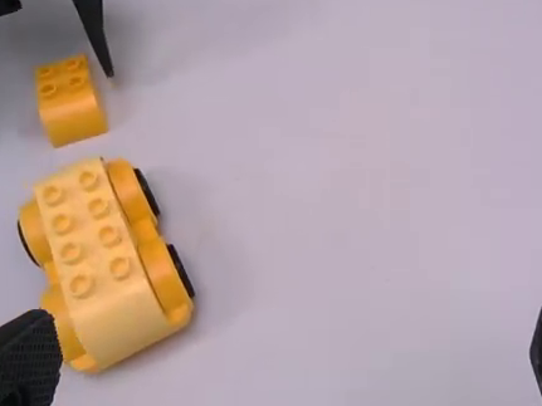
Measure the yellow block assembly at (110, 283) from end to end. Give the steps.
True size ≈ 8.8 cm
Edges: (62, 171), (139, 350)
Size in pixels = √((139 - 62)² + (350 - 171)²) = 195 px
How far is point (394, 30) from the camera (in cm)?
33.7
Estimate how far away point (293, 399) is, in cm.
20.6
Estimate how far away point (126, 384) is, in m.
0.210
